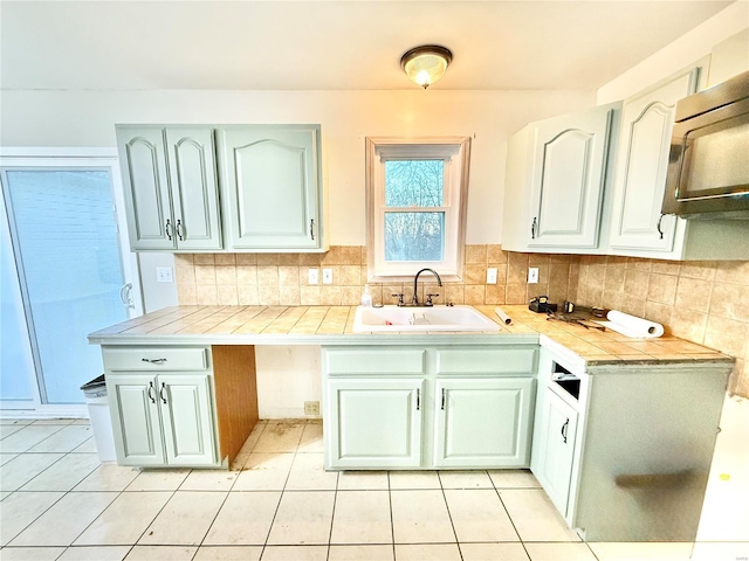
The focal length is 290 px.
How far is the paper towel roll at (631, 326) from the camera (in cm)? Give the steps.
Endpoints: (606, 318), (663, 335)
Actual size ≈ 30.0 cm
Size in pixels = √((663 - 606)² + (335 - 318)²) = 59 px
Depth = focal length × actual size / size in pixels = 290 × 30.0 / 59 = 147.5 cm
